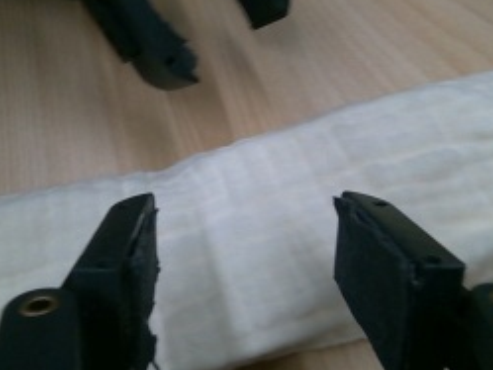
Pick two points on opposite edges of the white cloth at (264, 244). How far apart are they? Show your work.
Actual size ≈ 7.0 cm
Opposite edges: (243, 141), (286, 351)
Size in the image = √((286 - 243)² + (351 - 141)²) = 214 px
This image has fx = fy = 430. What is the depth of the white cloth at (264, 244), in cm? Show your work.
Depth = focal length · actual size / size in the image = 430 · 7.0 / 214 = 14.1 cm
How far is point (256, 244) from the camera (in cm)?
13.2
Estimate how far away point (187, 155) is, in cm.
16.2
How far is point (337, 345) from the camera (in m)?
0.123
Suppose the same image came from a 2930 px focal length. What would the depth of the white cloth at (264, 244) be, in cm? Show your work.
Depth = focal length · actual size / size in the image = 2930 · 7.0 / 214 = 95.8 cm
